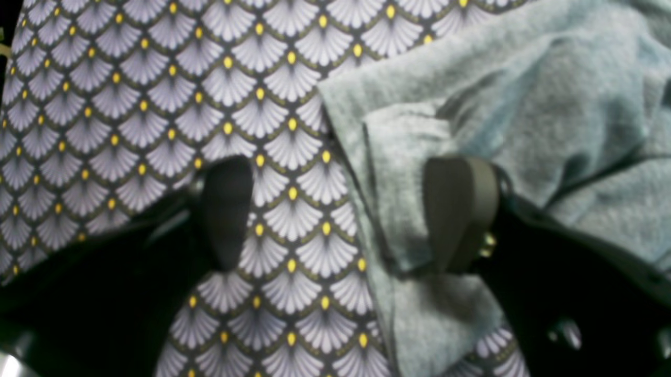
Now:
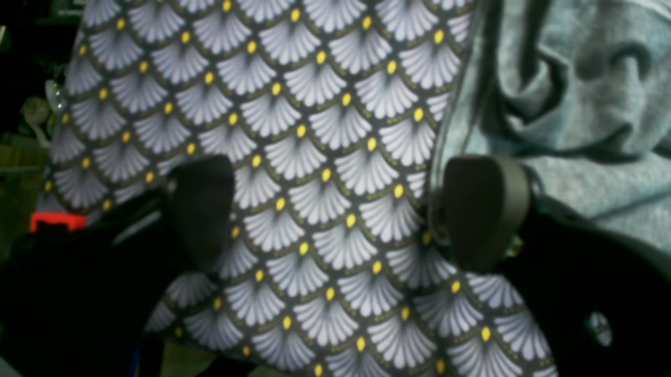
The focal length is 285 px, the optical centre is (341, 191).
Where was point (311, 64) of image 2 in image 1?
[165, 142]
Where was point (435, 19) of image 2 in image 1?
[254, 78]
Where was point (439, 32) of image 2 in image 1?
[260, 88]
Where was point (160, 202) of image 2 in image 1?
on the gripper
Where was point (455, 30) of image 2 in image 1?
[272, 83]
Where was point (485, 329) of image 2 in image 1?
[359, 334]
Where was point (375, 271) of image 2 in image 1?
[256, 306]
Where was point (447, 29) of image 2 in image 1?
[266, 84]
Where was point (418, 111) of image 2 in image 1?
[259, 157]
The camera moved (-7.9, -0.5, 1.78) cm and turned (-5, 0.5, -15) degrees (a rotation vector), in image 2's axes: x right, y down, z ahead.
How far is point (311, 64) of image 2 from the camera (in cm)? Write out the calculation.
Match in image 1: (165, 142)
Lens distortion: small
Without the rotation = (165, 142) rotated by (5, -0.5, 15) degrees = (179, 70)
Parallax in x = 179 − 311 = -132 px
Pixels from centre = 179 − 341 = -162 px
Depth = (focal length × move right − pixels from centre × move ahead) / parallax = (285 × (-7.9) − (-162) × 1.78) / (-132) = (-2251.5 − (-288.36)) / (-132) = -1963.14 / (-132) = 14.9 cm
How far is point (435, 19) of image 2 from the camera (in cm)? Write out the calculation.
Match in image 1: (254, 78)
Lens distortion: small
Without the rotation = (254, 78) rotated by (5, -0.5, 15) degrees = (285, 28)
Parallax in x = 285 − 435 = -150 px
Pixels from centre = 285 − 341 = -56 px
Depth = (focal length × move right − pixels from centre × move ahead) / parallax = (285 × (-7.9) − (-56) × 1.78) / (-150) = (-2251.5 − (-99.68)) / (-150) = -2151.82 / (-150) = 14.3 cm
